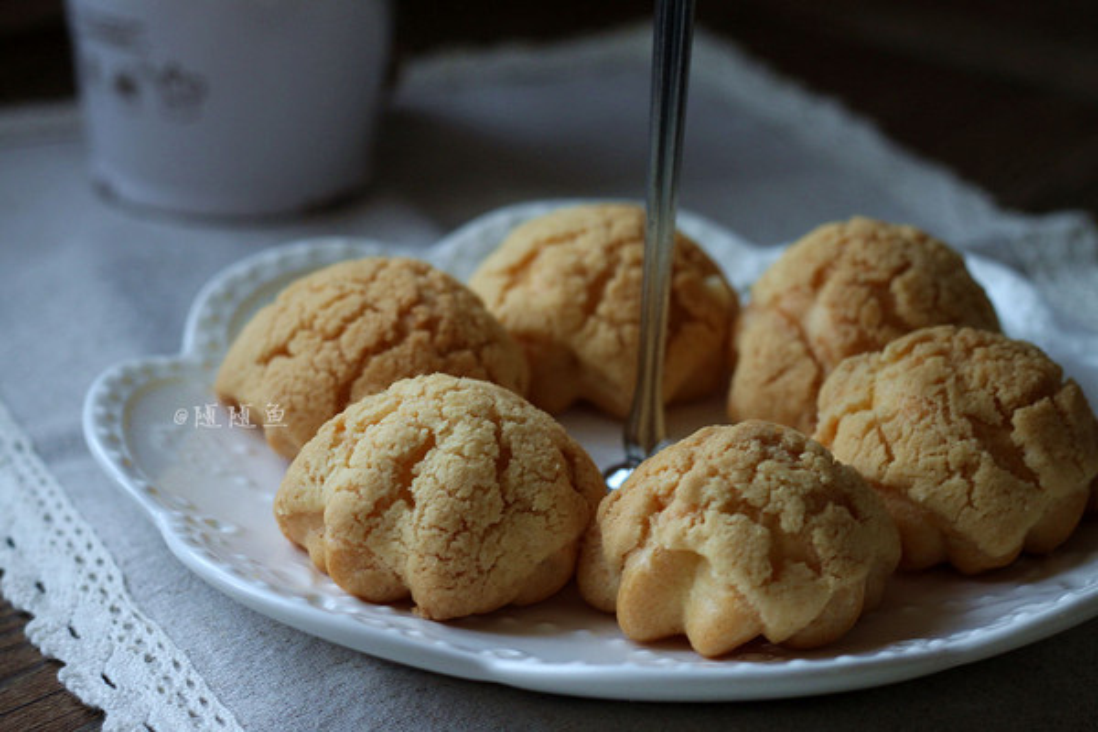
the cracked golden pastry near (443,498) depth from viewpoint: 37 centimeters
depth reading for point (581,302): 45 centimeters
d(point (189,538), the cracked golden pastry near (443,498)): 6 centimeters
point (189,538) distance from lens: 39 centimeters
